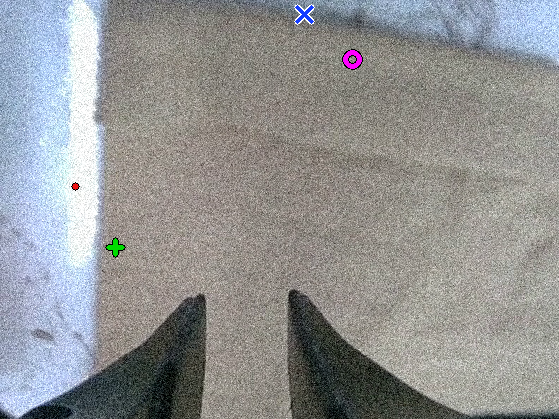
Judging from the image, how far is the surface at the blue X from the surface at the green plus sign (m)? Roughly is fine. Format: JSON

{"result_m": 0.12}

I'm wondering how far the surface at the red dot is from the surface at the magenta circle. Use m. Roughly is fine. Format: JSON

{"result_m": 0.12}

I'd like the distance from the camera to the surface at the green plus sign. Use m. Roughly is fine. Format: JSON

{"result_m": 0.23}

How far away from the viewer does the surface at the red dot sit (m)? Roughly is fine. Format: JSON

{"result_m": 0.22}

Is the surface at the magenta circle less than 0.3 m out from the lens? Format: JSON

{"result": true}

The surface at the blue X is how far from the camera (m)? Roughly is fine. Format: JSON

{"result_m": 0.20}

